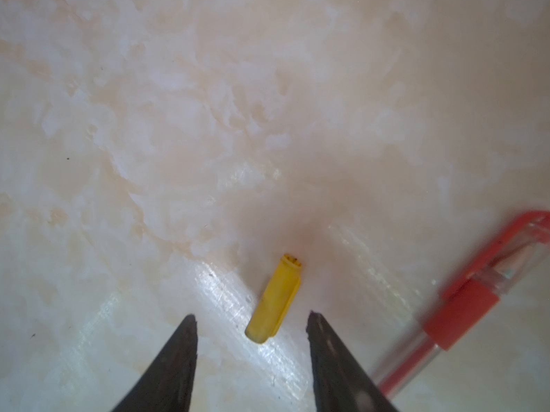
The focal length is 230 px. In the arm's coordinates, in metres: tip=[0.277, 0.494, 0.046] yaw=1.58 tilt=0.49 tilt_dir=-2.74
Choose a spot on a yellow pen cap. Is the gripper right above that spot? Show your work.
Yellow pen cap: at (276, 301)
Where the gripper would land: (261, 302)
Error right in the image ~ 0.008 m
Error up in the image ~ 0.002 m
Image right, in the arm's axes = (cos(yaw), sin(yaw)) = (cos(1.58), sin(1.58)) = (-0.009, 1.000)
Image up, in the arm's axes = (-sin(yaw), cos(yaw)) = (-1.000, -0.009)
Move = error right * image right + error up * image up = 0.008 * (-0.009, 1.000) + 0.002 * (-1.000, -0.009) = (-0.002, 0.008) m
Goal = tip + move = (0.277, 0.494) + (-0.002, 0.008) = (0.275, 0.502) m
Length of the move = sqrt((-0.002)**2 + 0.008**2) = 0.008 m
Lined up (within 0.02 m)? 0.008 < 0.02, so yes
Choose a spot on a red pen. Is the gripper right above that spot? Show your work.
Red pen: at (474, 305)
Where the gripper would land: (261, 302)
Error right in the image ~ 0.092 m
Error up in the image ~ 0.007 m
Image right, in the arm's axes = (cos(yaw), sin(yaw)) = (cos(1.58), sin(1.58)) = (-0.009, 1.000)
Image up, in the arm's axes = (-sin(yaw), cos(yaw)) = (-1.000, -0.009)
Move = error right * image right + error up * image up = 0.092 * (-0.009, 1.000) + 0.007 * (-1.000, -0.009) = (-0.008, 0.092) m
Goal = tip + move = (0.277, 0.494) + (-0.008, 0.092) = (0.269, 0.586) m
Length of the move = sqrt((-0.008)**2 + 0.092**2) = 0.092 m
Lined up (within 0.02 m)? 0.092 >= 0.02, so no
